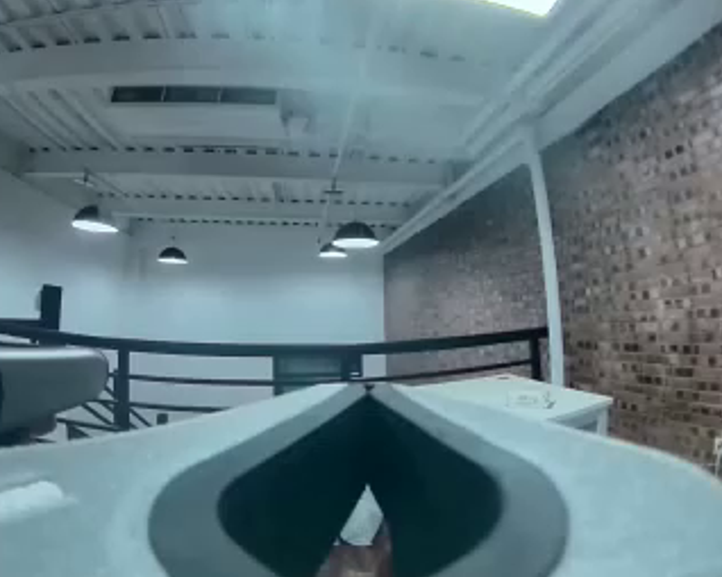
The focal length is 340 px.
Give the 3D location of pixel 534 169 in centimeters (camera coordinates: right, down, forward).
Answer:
(132.0, -86.0, 230.8)

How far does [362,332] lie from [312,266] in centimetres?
159.9

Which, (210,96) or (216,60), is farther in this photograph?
(210,96)

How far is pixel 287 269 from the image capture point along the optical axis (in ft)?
21.282

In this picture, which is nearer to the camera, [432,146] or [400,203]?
[432,146]

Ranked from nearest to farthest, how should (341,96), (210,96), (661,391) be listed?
(661,391)
(210,96)
(341,96)

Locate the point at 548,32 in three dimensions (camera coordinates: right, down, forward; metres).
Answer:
(1.309, -1.698, 1.755)

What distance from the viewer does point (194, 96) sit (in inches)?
85.61

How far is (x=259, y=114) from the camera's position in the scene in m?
2.318

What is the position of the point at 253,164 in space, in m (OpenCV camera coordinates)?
(-1.249, -1.378, 3.649)

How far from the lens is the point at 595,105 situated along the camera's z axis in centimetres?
177.9

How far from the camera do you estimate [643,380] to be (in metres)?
1.678

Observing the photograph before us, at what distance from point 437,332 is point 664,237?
3446 millimetres

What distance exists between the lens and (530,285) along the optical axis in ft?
8.994

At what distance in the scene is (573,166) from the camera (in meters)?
2.104

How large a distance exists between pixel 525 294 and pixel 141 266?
6.180 meters

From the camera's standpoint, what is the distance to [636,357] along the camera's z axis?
173.1 cm

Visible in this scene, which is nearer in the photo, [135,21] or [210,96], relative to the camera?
[135,21]

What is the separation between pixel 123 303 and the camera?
561.3 centimetres

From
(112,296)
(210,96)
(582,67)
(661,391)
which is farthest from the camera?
(112,296)

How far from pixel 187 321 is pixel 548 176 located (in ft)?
19.673

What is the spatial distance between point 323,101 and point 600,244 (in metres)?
2.446

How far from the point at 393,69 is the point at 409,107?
817 mm
